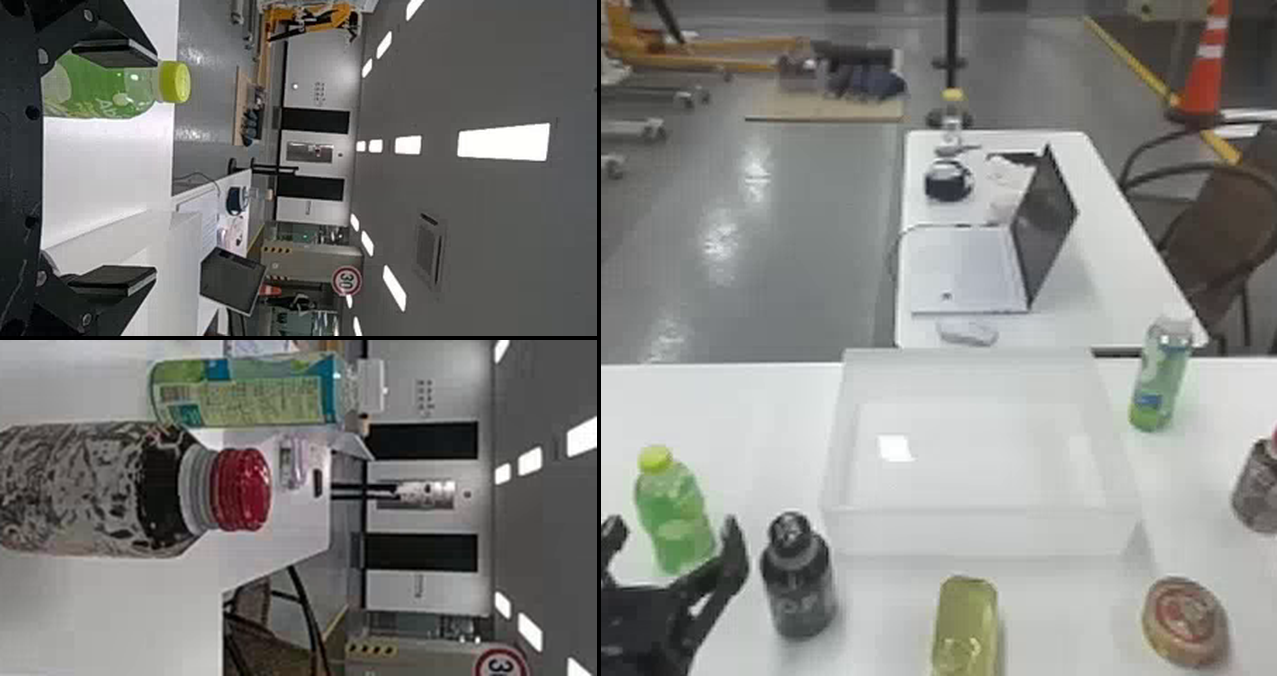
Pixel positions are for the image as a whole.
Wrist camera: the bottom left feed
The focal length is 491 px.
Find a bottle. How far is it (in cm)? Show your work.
Position in the image: (86, 491)
Endpoints: (118, 422), (118, 555)
Apparent size = 555 - 422 = 133 px
True size ≈ 5.9 cm
Distance = focal length × true size / apparent size = 491 × 5.9 / 133 = 21.8 cm
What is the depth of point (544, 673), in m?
5.33
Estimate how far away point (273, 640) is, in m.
1.45
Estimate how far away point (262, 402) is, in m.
0.36
